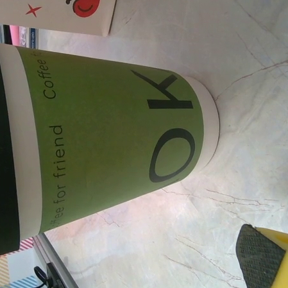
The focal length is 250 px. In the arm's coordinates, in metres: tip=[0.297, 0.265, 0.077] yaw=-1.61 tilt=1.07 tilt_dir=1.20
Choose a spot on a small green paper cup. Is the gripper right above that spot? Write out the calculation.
Small green paper cup: pixel (104, 127)
Where the gripper would land: (237, 203)
Offset right in the picture ≈ -0.006 m
Offset up in the picture ≈ 0.042 m
Picture right, in the arm's axes = (cos(yaw), sin(yaw)) = (cos(-1.61), sin(-1.61)) = (-0.039, -0.999)
Picture up, in the arm's axes = (-sin(yaw), cos(yaw)) = (0.999, -0.039)
Move = offset right * picture right + offset up * picture up = -0.006 * (-0.039, -0.999) + 0.042 * (0.999, -0.039) = (0.042, 0.004) m
Goal = tip + move = (0.297, 0.265) + (0.042, 0.004) = (0.339, 0.269) m
Distance to move = sqrt(0.042^2 + 0.004^2) = 0.042 m
Lined up (within 0.02 m)? 0.042 >= 0.02, so no
